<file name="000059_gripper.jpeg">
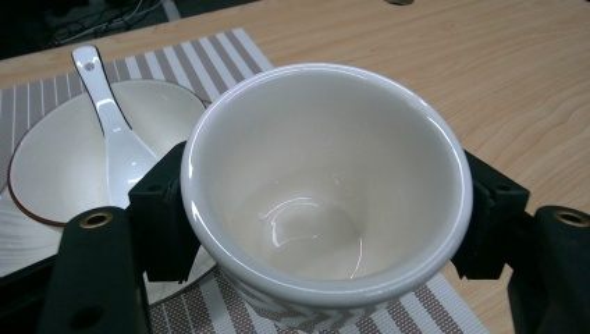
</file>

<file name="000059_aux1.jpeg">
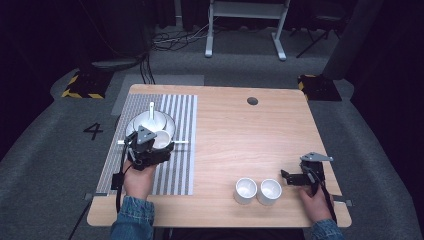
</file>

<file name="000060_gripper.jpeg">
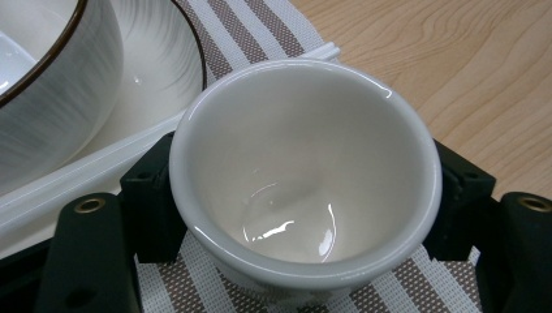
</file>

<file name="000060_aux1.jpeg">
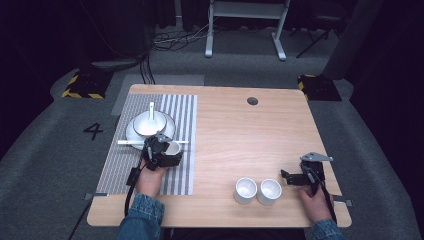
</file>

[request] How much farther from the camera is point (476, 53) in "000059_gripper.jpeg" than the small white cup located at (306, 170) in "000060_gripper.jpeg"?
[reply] 0.252 meters
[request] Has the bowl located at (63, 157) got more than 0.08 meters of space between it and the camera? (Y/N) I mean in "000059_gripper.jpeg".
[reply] Y
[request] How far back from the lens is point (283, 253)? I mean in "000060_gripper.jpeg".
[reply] Approx. 0.112 meters
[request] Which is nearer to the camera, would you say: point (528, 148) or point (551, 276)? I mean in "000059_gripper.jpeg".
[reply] Point (551, 276)
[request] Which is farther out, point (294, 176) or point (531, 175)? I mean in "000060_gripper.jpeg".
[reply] Point (531, 175)
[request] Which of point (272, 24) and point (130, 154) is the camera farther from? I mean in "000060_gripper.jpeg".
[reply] Point (272, 24)
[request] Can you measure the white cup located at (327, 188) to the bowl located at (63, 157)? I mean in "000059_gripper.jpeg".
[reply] Approx. 0.183 meters
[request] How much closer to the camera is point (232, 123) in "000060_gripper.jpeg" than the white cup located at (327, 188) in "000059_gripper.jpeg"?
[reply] 0.025 meters
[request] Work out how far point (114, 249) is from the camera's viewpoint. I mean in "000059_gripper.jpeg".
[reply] Approx. 0.062 meters
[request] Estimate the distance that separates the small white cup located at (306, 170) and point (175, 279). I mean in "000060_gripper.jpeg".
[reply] Approx. 0.075 meters
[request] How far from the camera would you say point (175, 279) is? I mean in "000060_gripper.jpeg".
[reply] Approx. 0.123 meters
